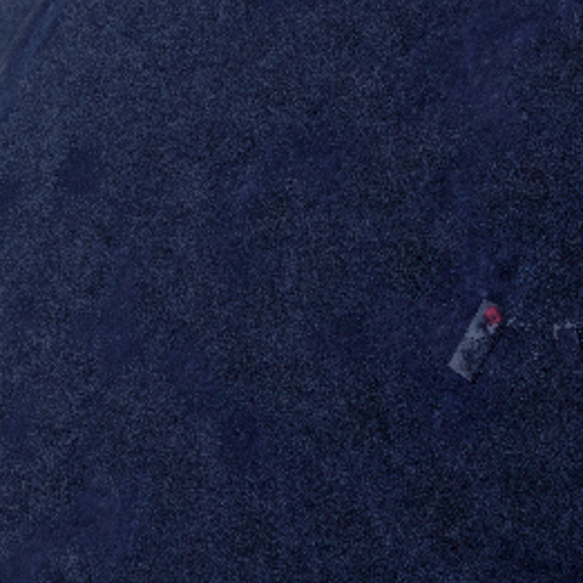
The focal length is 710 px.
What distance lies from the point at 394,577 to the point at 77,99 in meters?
9.66

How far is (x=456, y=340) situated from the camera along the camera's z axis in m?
6.04

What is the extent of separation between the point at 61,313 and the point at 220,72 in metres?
4.08

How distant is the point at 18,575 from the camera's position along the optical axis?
8.89 metres

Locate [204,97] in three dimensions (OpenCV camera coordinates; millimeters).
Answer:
(-1168, -2617, 9297)

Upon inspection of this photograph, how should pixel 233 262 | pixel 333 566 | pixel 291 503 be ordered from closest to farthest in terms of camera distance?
1. pixel 333 566
2. pixel 291 503
3. pixel 233 262

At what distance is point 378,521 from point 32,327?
21.3ft

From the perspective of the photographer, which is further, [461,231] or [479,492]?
[461,231]

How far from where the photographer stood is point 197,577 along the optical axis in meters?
6.70

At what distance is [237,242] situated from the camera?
8220mm

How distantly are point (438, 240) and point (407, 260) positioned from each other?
32 cm

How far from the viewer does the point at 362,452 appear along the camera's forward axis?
599 centimetres

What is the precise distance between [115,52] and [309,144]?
19.1ft

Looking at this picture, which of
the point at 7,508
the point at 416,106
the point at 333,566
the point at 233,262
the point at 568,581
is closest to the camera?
the point at 568,581

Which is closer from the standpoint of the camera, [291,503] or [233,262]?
[291,503]

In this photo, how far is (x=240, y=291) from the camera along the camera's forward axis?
24.0 feet

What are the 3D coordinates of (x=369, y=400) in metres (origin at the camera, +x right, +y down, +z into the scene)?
(0.56, 0.78, 6.06)

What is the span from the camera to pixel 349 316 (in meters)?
6.82

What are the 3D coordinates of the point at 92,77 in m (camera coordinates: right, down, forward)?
(-3.44, -3.70, 11.64)

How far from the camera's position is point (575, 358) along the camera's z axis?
4872 millimetres

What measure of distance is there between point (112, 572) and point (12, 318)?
5524mm

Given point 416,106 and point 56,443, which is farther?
point 56,443

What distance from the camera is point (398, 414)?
615 cm
